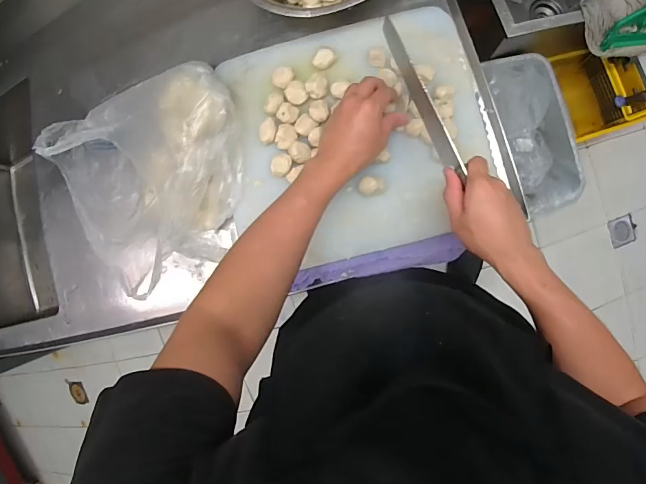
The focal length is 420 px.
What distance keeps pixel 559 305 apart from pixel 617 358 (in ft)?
0.305

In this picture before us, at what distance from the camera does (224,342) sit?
373 millimetres

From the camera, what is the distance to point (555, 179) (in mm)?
954

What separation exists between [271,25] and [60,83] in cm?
46.6

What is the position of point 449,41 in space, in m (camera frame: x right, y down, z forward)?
(0.181, -0.300, 0.560)

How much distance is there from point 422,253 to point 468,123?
201 millimetres

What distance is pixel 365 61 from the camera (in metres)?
0.579

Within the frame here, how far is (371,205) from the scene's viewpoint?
1.947ft

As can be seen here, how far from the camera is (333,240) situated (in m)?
0.611

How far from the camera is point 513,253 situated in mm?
414

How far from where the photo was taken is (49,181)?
712mm

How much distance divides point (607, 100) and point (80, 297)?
4.674ft

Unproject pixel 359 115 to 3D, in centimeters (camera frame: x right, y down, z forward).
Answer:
(4.3, -15.3, 49.6)

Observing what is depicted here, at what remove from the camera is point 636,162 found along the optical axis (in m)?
1.277

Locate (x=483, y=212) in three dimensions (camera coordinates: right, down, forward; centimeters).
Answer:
(16.9, -3.0, 42.6)

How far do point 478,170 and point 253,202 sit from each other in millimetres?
334

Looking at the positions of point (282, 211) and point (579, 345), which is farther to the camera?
point (282, 211)

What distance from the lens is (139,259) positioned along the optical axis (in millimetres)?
609

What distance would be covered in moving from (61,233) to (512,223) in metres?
0.797
